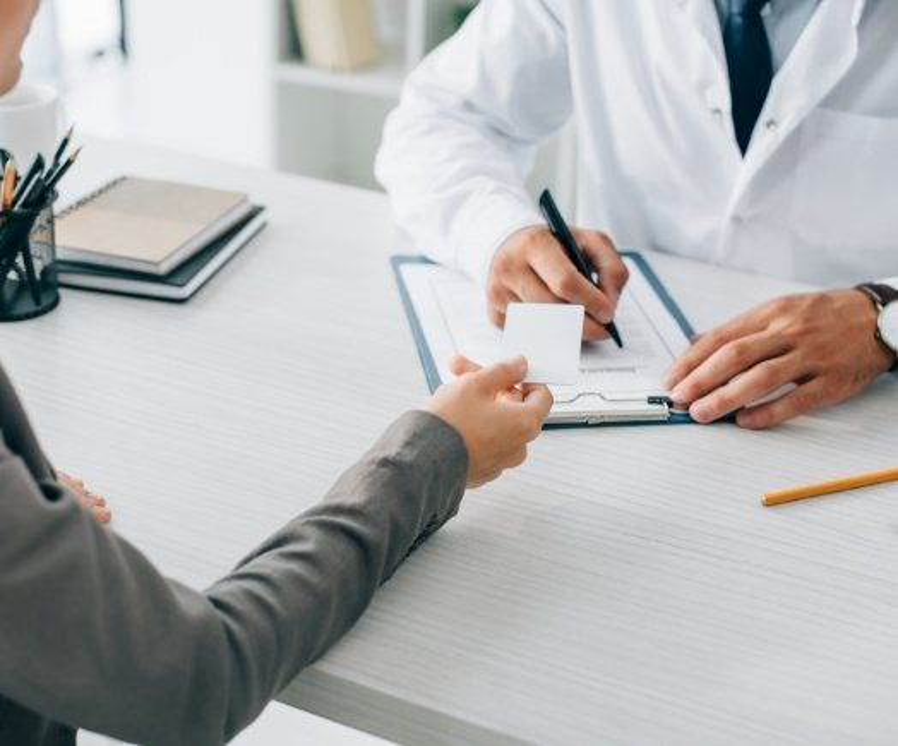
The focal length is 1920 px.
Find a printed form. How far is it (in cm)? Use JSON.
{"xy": [597, 362], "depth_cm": 157.1}
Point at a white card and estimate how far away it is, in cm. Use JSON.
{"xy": [545, 340], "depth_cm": 151.4}
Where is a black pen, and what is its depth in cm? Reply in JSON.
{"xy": [573, 251], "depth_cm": 164.7}
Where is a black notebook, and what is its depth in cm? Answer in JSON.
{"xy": [170, 280], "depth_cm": 163.9}
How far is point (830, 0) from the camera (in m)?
1.754
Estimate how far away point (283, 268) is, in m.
1.718
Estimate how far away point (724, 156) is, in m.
1.883
